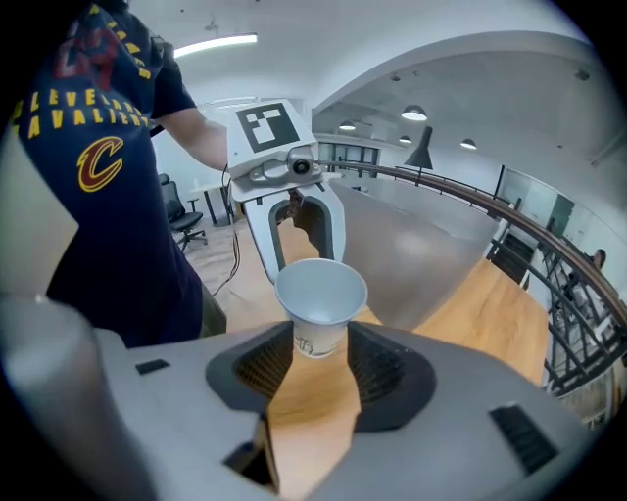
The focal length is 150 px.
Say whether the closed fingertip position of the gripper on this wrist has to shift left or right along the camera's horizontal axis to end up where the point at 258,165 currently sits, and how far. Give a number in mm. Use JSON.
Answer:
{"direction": "left", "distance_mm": 59}

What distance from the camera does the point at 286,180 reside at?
149 millimetres

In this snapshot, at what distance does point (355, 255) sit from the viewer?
0.327m

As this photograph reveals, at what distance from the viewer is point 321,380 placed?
0.201 m

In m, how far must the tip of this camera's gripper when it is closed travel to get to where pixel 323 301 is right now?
0.032

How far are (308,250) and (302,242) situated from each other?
0.064 m

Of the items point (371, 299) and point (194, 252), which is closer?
point (371, 299)

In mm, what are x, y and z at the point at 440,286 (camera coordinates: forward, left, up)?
(157, -155, -48)

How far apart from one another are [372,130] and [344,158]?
2058mm

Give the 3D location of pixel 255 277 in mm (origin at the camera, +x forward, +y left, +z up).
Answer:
(400, 189, -82)

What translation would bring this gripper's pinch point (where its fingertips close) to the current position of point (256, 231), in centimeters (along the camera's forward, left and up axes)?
(3.1, 5.6, 7.1)

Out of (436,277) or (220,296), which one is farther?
(220,296)

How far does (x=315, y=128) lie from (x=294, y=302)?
21.522 feet

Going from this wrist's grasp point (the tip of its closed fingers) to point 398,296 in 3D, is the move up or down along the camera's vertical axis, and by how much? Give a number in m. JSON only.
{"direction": "down", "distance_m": 0.028}

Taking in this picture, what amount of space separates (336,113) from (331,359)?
22.870ft

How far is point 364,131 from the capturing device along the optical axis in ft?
15.022

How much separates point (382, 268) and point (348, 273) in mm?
149

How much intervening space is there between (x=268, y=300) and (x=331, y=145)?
24.659 ft

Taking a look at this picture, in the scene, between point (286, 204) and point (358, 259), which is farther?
point (358, 259)

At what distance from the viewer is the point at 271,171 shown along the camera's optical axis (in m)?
0.139

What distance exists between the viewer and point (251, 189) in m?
0.142

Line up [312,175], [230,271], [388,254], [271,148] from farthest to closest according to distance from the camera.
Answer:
[230,271]
[388,254]
[312,175]
[271,148]

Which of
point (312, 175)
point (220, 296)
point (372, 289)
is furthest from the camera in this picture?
point (220, 296)

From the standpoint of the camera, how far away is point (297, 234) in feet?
1.986

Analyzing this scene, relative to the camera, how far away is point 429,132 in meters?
0.520

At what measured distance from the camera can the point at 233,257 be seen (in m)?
1.671

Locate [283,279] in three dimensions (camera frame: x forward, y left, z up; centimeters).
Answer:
(12.2, 3.2, -2.6)
